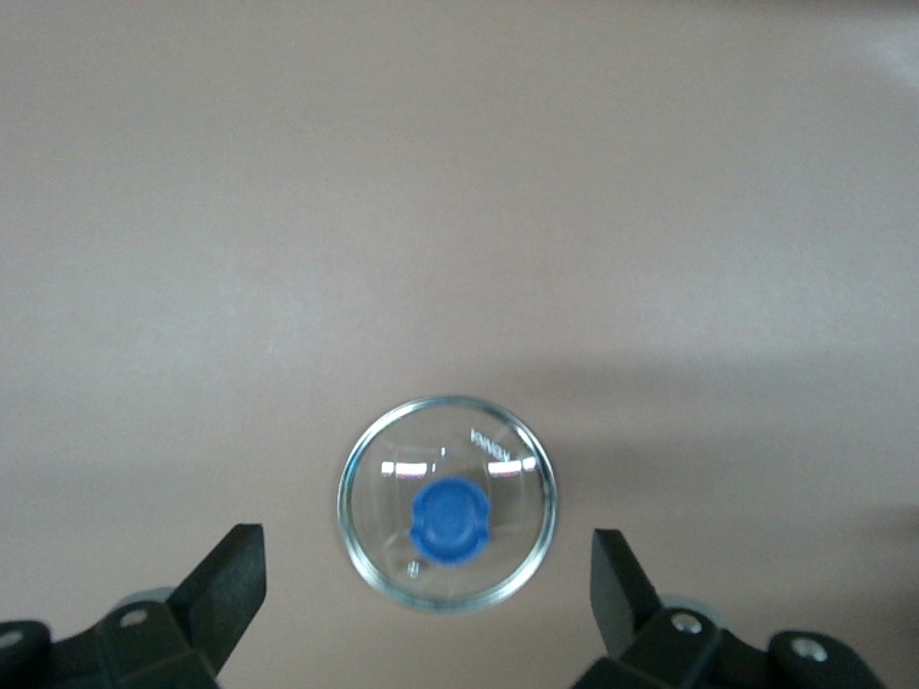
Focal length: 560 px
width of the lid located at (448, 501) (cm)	17.1
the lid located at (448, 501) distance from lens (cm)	38.6
